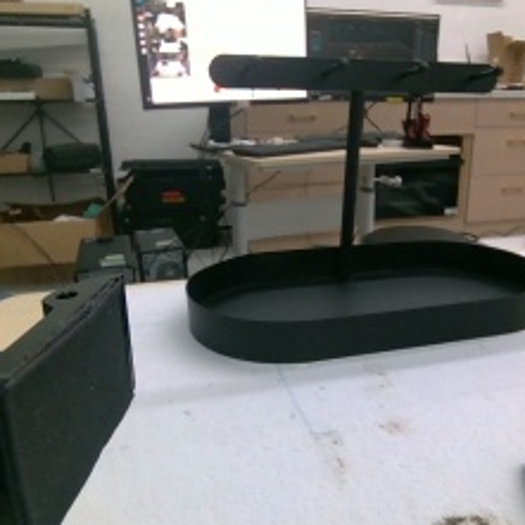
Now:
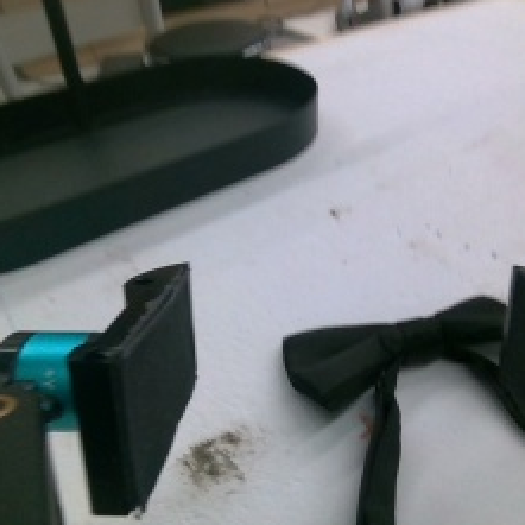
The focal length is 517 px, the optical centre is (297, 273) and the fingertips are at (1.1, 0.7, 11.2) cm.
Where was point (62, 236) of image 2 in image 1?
[334, 345]
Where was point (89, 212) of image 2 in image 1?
[357, 331]
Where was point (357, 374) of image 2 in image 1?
out of view
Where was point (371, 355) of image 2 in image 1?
out of view
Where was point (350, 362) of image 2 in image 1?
out of view
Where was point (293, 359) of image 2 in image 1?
out of view
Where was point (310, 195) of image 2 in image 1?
out of view
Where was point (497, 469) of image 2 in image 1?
out of view
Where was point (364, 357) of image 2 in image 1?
out of view
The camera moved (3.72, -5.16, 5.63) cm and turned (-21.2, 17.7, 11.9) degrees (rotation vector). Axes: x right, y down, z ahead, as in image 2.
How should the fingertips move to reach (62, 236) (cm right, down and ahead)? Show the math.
Match in image 1: (334, 345)
Lens distortion: small
Without the rotation = (334, 345) rotated by (21.2, -17.7, -11.9) degrees = (164, 158)
Parallax in x = 164 − 62 = 102 px
Pixels from centre = 164 − 297 = -133 px
Depth = (focal length × move right − pixels from centre × move ahead) / parallax = (517 × 3.72 − (-133) × 5.63) / 102 = (1923.24 − (-748.79)) / 102 = 2672.03 / 102 = 26.2 cm
Right of the camera = (x − centre x) × depth / focal length = (62 − 297) × 26.2 / 517 = -11.9 cm
Down from the camera = (y − centre y) × depth / focal length = (236 − 273) × 26.2 / 517 = -1.9 cm
From the fingertips = (right, down, depth) − fingertips = (-11.9, -1.9, 26.2) − (1.1, 0.7, 11.2) = (-13.0, -2.6, 15.0) cm
Between the fingers? no
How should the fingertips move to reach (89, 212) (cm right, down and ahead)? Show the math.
Match in image 1: (357, 331)
Lens distortion: small
Without the rotation = (357, 331) rotated by (21.2, -17.7, -11.9) degrees = (185, 139)
Parallax in x = 185 − 89 = 96 px
Pixels from centre = 185 − 297 = -112 px
Depth = (focal length × move right − pixels from centre × move ahead) / parallax = (517 × 3.72 − (-112) × 5.63) / 96 = (1923.24 − (-630.56)) / 96 = 2553.8 / 96 = 26.6 cm
Right of the camera = (x − centre x) × depth / focal length = (89 − 297) × 26.6 / 517 = -10.7 cm
Down from the camera = (y − centre y) × depth / focal length = (212 − 273) × 26.6 / 517 = -3.1 cm
From the fingertips = (right, down, depth) − fingertips = (-10.7, -3.1, 26.6) − (1.1, 0.7, 11.2) = (-11.8, -3.8, 15.4) cm
Between the fingers? no
